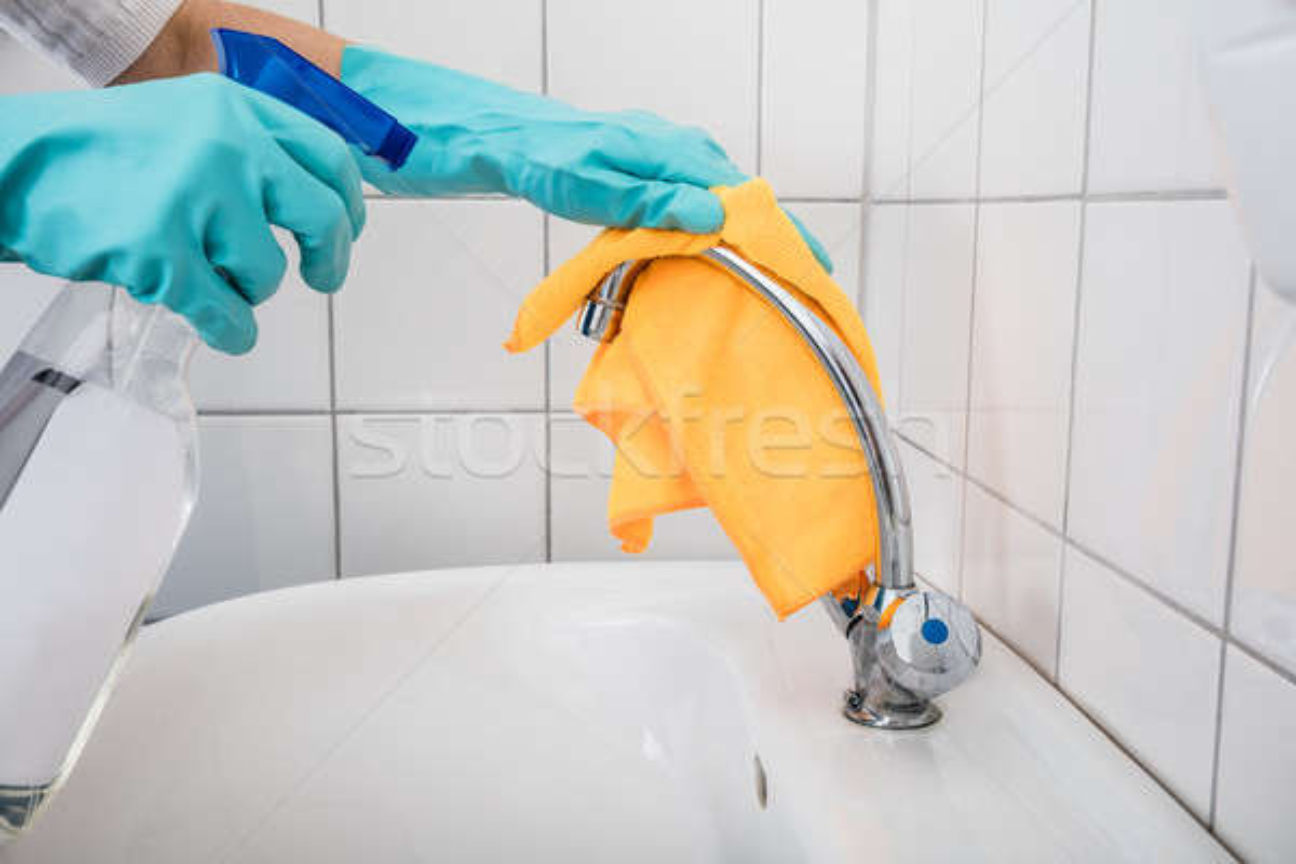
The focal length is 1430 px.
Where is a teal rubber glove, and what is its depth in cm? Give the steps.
Position in the image: (545, 150)
Edges: (342, 81), (826, 253)
Size in pixels = sqrt((826 - 342)^2 + (253 - 81)^2) = 514 px
Physical size: about 24.6 cm
Depth = focal length * physical size / size in pixels = 1430 * 24.6 / 514 = 68.4 cm
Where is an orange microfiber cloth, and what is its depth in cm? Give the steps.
Position in the image: (726, 396)
Edges: (631, 232), (830, 590)
Size in pixels = sqrt((830 - 631)^2 + (590 - 232)^2) = 410 px
Physical size: about 19.9 cm
Depth = focal length * physical size / size in pixels = 1430 * 19.9 / 410 = 69.4 cm
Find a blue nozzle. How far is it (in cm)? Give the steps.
Position in the image: (312, 93)
Edges: (212, 33), (409, 152)
Size in pixels = sqrt((409 - 212)^2 + (152 - 33)^2) = 230 px
Physical size: about 10.1 cm
Depth = focal length * physical size / size in pixels = 1430 * 10.1 / 230 = 62.8 cm
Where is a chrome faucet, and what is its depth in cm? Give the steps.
Position in the image: (893, 601)
Edges: (703, 255), (936, 718)
Size in pixels = sqrt((936 - 703)^2 + (718 - 255)^2) = 518 px
Physical size: about 24.5 cm
Depth = focal length * physical size / size in pixels = 1430 * 24.5 / 518 = 67.6 cm
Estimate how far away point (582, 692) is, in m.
0.887
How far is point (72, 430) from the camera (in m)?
0.545
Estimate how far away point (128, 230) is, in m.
0.553
